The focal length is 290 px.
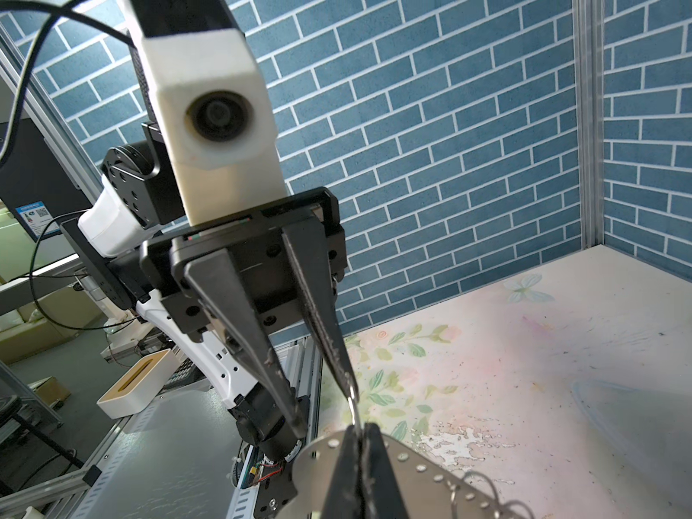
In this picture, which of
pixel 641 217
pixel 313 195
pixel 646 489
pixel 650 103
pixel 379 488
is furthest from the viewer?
pixel 641 217

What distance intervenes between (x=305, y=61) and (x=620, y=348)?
0.72 metres

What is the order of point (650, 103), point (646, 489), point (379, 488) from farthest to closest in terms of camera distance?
1. point (650, 103)
2. point (646, 489)
3. point (379, 488)

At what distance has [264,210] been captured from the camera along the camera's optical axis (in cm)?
15.2

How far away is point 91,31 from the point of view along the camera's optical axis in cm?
56.1

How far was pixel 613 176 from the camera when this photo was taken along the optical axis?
61.3cm

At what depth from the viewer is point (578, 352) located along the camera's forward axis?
45.6 cm

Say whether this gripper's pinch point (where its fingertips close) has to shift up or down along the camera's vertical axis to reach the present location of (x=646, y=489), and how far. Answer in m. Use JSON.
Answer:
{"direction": "down", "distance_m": 0.179}

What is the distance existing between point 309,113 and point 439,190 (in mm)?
325

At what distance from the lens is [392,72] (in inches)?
23.26

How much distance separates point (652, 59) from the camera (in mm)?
479

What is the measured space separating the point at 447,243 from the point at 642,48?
1.493 feet

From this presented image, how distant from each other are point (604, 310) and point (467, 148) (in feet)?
1.30

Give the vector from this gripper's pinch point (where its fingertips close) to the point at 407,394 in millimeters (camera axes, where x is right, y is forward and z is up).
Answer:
(109, 423, -174)

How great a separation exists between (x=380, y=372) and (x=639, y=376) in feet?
1.32

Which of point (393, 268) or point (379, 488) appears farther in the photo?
point (393, 268)

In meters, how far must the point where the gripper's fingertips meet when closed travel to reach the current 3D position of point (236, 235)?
0.09

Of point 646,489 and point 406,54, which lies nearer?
point 646,489

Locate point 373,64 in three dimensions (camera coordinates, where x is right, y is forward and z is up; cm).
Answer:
(5.5, 58.5, 35.7)

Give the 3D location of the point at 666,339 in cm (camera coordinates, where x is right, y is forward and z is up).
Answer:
(49.2, 42.0, -11.4)

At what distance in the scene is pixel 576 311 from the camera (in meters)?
0.53

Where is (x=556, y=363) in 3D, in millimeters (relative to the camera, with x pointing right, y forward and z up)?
(343, 455, -159)

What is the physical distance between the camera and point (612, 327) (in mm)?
472

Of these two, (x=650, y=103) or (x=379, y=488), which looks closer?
(x=379, y=488)

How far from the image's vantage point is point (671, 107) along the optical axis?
0.47m

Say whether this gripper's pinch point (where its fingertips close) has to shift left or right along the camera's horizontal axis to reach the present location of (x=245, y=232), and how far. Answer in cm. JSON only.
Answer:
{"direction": "left", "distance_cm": 4.9}

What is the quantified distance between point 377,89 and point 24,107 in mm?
668
